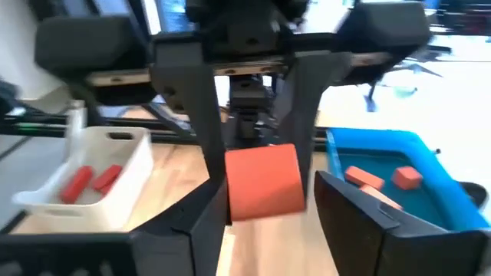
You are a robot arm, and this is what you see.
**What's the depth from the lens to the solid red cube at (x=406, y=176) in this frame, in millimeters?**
457mm

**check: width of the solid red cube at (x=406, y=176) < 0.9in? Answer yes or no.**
no

